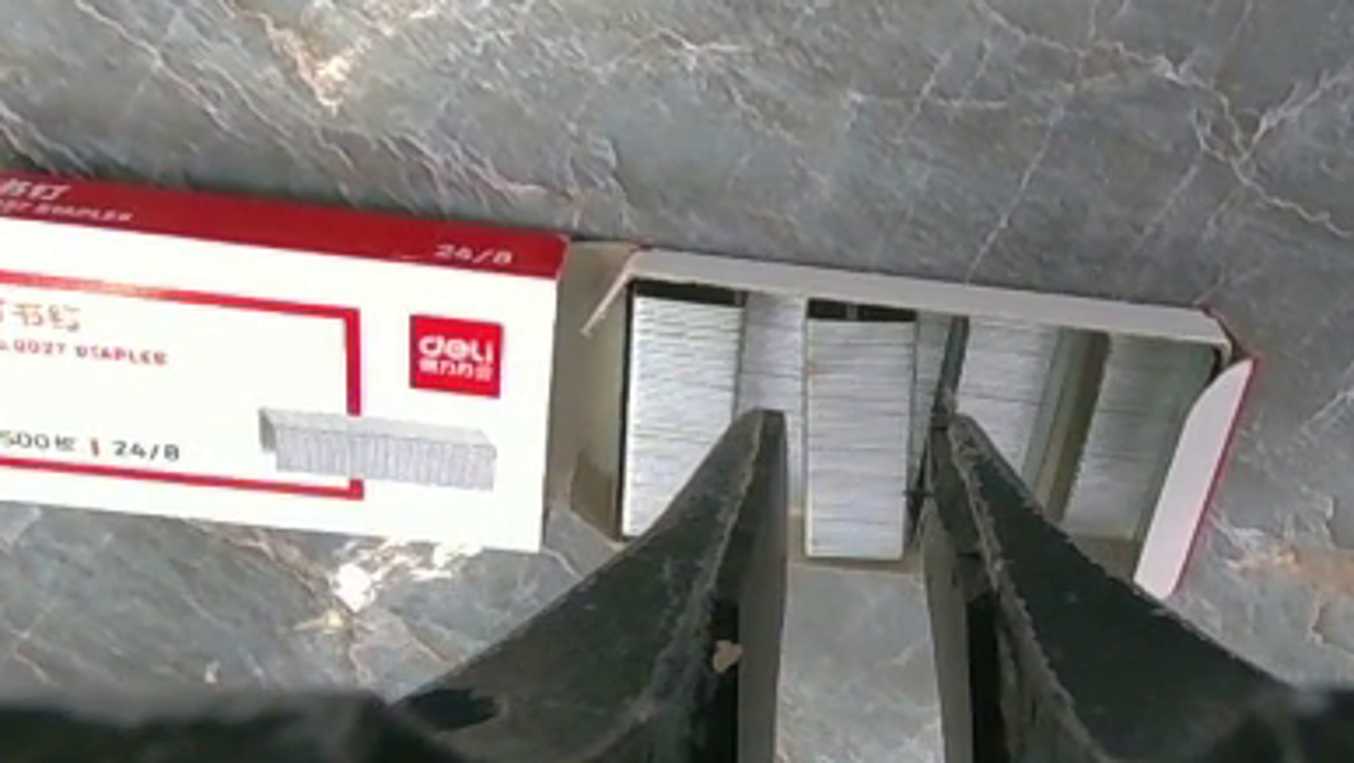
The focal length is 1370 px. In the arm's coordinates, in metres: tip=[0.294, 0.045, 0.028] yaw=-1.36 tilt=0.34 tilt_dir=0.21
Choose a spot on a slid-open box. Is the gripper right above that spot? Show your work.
Slid-open box: pixel (113, 344)
Going straight down, the gripper lands at: (851, 376)
Gap right in the image ≈ -0.080 m
Gap up in the image ≈ 0.011 m
Image right, in the arm's axes = (cos(yaw), sin(yaw)) = (cos(-1.36), sin(-1.36)) = (0.209, -0.978)
Image up, in the arm's axes = (-sin(yaw), cos(yaw)) = (0.978, 0.209)
Move = gap right × image right + gap up × image up = -0.080 × (0.209, -0.978) + 0.011 × (0.978, 0.209) = (-0.006, 0.081) m
Target = tip + move = (0.294, 0.045) + (-0.006, 0.081) = (0.288, 0.126) m
Distance to move = √((-0.006)² + 0.081²) = 0.081 m
Lined up (within 0.02 m)? 0.081 ≥ 0.02, so no
